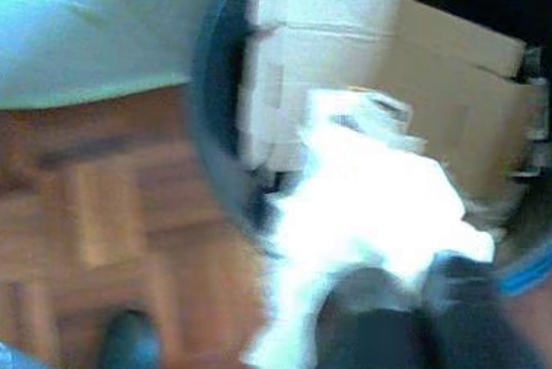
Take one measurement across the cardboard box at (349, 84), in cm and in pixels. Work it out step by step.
Real span ≈ 22.0 cm
Endpoints: (246, 71), (528, 109)
Span in the image = √((528 - 246)² + (109 - 71)²) = 285 px
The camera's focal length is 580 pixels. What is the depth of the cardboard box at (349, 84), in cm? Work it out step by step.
Depth = focal length × real span / span in the image = 580 × 22.0 / 285 = 44.8 cm
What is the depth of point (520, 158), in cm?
45.3
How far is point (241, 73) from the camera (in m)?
0.46
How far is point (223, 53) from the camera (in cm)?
42.9
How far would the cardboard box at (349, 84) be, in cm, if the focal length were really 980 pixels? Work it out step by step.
Depth = focal length × real span / span in the image = 980 × 22.0 / 285 = 75.6 cm
